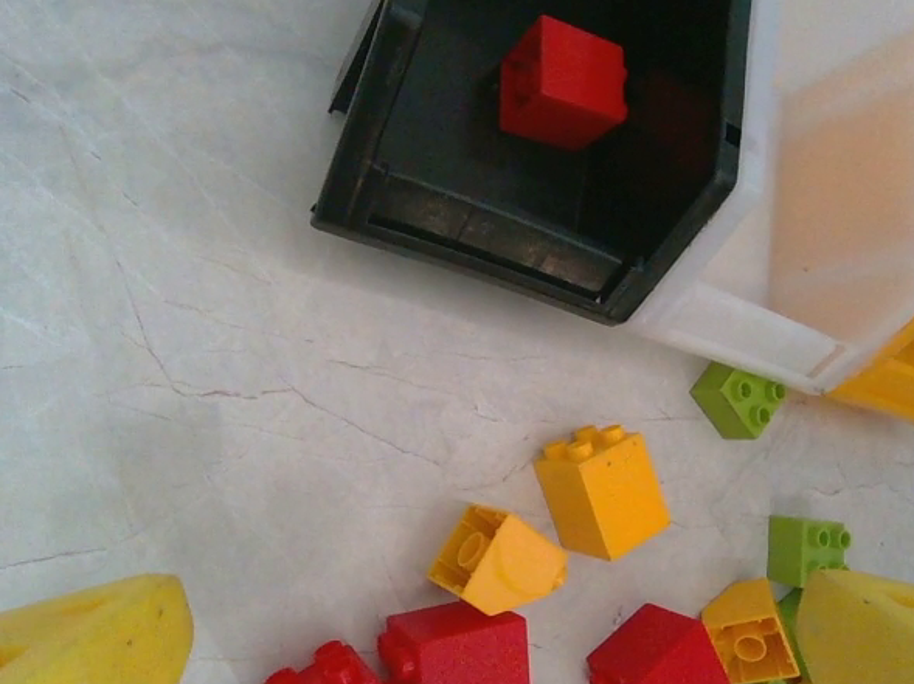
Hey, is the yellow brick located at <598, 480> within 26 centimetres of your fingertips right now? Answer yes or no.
yes

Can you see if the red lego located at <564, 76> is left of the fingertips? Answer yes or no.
no

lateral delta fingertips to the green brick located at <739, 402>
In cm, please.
11.3 right

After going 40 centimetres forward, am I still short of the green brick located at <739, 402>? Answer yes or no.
no

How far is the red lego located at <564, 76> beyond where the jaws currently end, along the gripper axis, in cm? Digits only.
18.2

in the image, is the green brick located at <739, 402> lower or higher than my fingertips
higher

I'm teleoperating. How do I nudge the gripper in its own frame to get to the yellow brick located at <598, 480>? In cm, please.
3.9 right, then 5.8 down, then 11.3 forward

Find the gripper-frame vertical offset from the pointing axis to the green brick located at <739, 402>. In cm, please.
5.9 down

